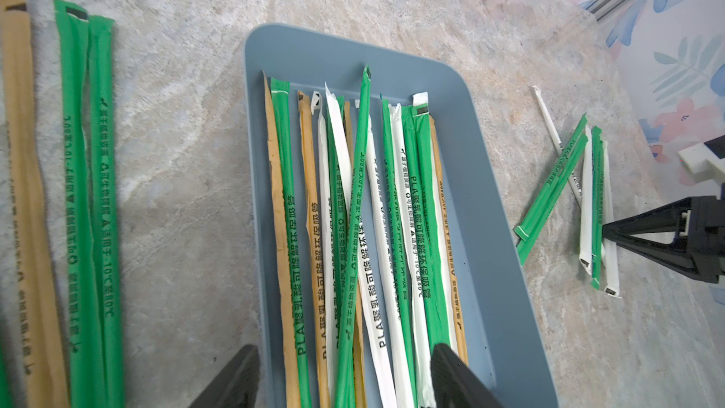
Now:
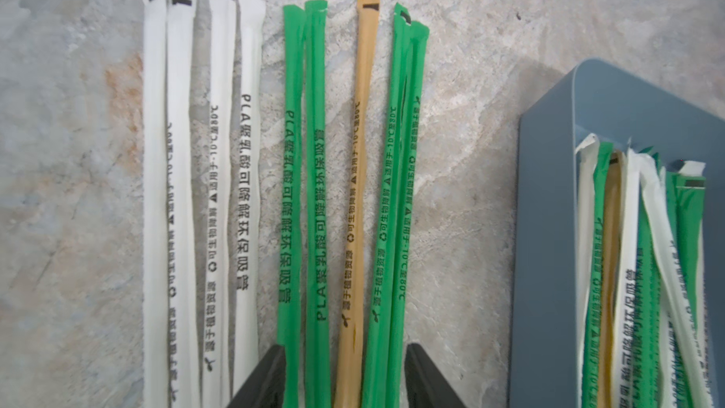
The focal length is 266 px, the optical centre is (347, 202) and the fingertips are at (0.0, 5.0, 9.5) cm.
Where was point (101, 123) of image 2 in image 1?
out of view
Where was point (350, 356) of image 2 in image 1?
[42, 403]
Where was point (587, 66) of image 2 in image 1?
[261, 31]
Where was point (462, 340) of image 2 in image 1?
[211, 325]
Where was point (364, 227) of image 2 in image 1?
[53, 256]
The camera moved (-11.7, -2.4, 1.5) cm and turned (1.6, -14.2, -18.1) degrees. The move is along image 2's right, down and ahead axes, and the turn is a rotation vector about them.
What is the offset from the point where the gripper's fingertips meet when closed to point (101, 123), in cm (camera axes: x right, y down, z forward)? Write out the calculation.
In image 1: out of view, so can't triangulate
Depth by eye: about 12.3 cm
Right of the camera: about -11.4 cm
Down from the camera: about -3.4 cm
From the fingertips = (right, down, depth) - fingertips = (-11.4, -3.4, 12.3) - (0.0, 5.0, 9.5) = (-11.4, -8.4, 2.8) cm
Between the fingers? no
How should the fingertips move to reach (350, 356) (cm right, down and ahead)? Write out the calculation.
In image 1: (42, 403)
Lens distortion: small
Corrected for the turn = (42, 403) rotated by (-1.6, 14.2, 18.1) degrees = (125, 294)
Shift in x = 125 - 350 = -225 px
Pixels from centre = 125 - 347 = -222 px
Depth = (focal length * move right - pixels from centre * move ahead) / shift = (266 * (-11.7) - (-222) * 1.5) / (-225) = (-3112.2 - (-333)) / (-225) = -2779.2 / (-225) = 12.4 cm
Right of the camera: about 0.1 cm
Down from the camera: about 6.7 cm
From the fingertips = (right, down, depth) - fingertips = (0.1, 6.7, 12.4) - (0.0, 5.0, 9.5) = (0.1, 1.7, 2.9) cm
Between the fingers? no
